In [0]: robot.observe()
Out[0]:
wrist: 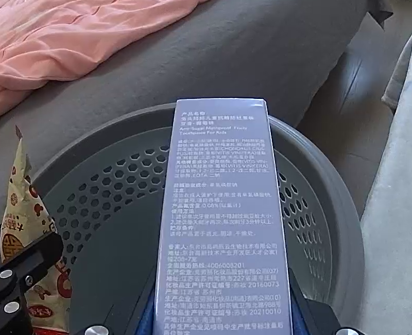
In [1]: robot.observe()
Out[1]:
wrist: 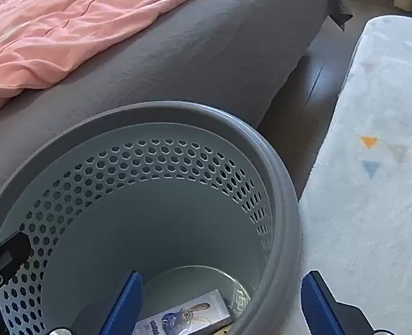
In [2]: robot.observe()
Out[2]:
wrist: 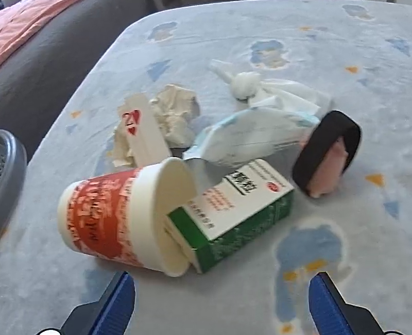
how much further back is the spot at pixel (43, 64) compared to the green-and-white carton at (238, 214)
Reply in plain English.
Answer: Compared with the green-and-white carton at (238, 214), the spot at pixel (43, 64) is farther from the lens by 43.1 centimeters.
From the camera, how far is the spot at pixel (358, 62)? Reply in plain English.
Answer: In camera coordinates, the spot at pixel (358, 62) has a depth of 34.5 centimeters.
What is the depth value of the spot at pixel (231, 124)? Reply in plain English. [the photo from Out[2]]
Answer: Measured from the camera, the spot at pixel (231, 124) is 21.8 centimeters away.
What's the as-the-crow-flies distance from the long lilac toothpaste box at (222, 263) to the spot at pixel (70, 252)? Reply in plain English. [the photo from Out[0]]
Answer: As the crow flies, the long lilac toothpaste box at (222, 263) to the spot at pixel (70, 252) is 23.3 centimeters.
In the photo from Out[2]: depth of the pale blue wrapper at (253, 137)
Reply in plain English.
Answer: In camera coordinates, the pale blue wrapper at (253, 137) has a depth of 22.6 centimeters.
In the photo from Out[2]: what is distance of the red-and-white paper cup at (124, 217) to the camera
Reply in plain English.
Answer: The depth of the red-and-white paper cup at (124, 217) is 17.1 centimeters.
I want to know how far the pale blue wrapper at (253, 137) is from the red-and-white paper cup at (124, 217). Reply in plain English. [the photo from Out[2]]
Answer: The pale blue wrapper at (253, 137) and the red-and-white paper cup at (124, 217) sit about 10.8 centimeters from each other.
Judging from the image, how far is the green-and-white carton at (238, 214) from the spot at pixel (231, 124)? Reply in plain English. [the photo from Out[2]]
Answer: Taking depth into account, the green-and-white carton at (238, 214) and the spot at pixel (231, 124) are 6.5 centimeters apart.
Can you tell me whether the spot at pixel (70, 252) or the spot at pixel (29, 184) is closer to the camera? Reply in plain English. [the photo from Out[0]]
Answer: Comparing the spot at pixel (70, 252) with the spot at pixel (29, 184), the nearer to the camera is the spot at pixel (29, 184).
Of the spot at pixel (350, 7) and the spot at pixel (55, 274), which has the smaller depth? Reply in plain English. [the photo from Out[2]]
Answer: Between the spot at pixel (55, 274) and the spot at pixel (350, 7), the nearer to the camera turns out to be the spot at pixel (55, 274).
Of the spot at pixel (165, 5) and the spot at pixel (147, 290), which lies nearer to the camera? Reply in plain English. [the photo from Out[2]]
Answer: When the spot at pixel (165, 5) and the spot at pixel (147, 290) are compared by distance to the camera, the closer is the spot at pixel (147, 290).
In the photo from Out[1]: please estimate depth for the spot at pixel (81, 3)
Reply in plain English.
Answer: The distance between the camera and the spot at pixel (81, 3) comes out to 46.9 centimeters.
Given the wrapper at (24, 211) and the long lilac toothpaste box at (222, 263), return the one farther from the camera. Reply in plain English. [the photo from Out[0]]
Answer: As for the wrapper at (24, 211) and the long lilac toothpaste box at (222, 263), the farther away is the wrapper.
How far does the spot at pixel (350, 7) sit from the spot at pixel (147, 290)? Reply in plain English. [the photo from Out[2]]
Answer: The spot at pixel (147, 290) and the spot at pixel (350, 7) sit about 56.6 centimeters from each other.
